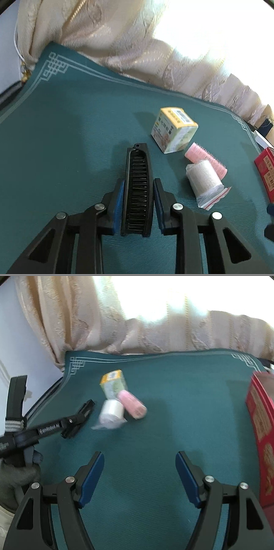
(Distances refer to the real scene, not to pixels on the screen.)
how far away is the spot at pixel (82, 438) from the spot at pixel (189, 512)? 217 mm.
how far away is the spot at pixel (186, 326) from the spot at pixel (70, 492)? 471 mm.
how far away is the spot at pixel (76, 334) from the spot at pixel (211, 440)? 592 mm.
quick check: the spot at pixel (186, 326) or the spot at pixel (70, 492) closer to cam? The spot at pixel (70, 492).
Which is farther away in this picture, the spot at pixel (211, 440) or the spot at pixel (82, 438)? The spot at pixel (82, 438).
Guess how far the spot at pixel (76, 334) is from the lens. 436 mm.
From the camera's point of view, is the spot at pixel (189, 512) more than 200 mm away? No.
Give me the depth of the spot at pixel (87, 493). 67 mm.
